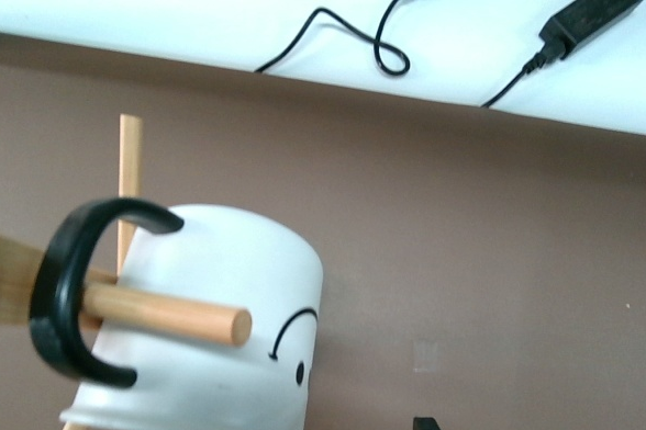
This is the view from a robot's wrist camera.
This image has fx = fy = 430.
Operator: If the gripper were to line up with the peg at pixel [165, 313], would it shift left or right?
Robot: Left
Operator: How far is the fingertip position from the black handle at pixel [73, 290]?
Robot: ~0.094 meters
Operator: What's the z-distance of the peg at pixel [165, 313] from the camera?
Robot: ~0.109 meters
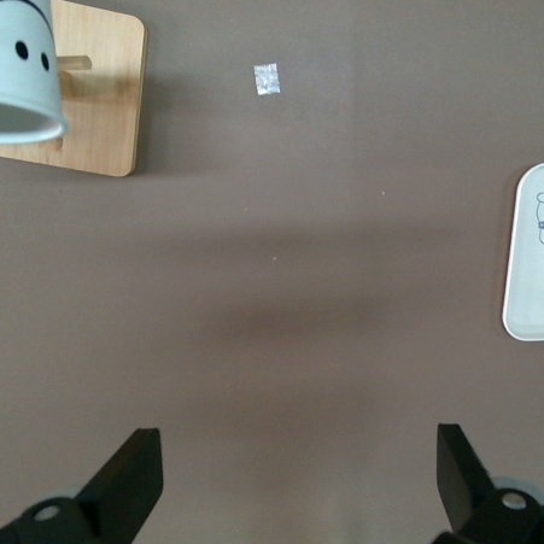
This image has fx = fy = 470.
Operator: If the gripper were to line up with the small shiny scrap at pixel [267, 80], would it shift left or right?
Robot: Left
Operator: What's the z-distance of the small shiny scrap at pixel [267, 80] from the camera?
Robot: ~0.489 meters
